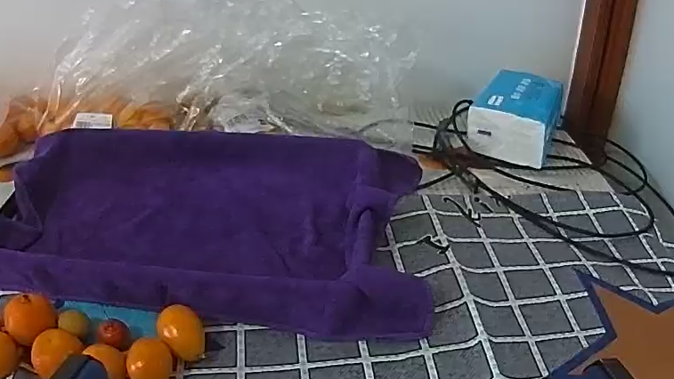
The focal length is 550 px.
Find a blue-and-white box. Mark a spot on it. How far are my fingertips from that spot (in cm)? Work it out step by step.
Where the fingertips would meet: pixel (347, 353), depth ~ 12.9 cm
Blue-and-white box: pixel (515, 116), depth ~ 55.9 cm
Ahead = object depth - fingertip depth = 55.9 - 12.9 = 43.0 cm
Right of the fingertips ~ 18.2 cm
Down from the fingertips ~ -12.7 cm
Total distance = sqrt(ahead**2 + right**2 + down**2) = sqrt(43.0**2 + 18.2**2 + (-12.7)**2) = 48.4 cm
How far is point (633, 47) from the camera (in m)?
0.627
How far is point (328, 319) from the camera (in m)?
0.375
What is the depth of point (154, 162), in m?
0.544
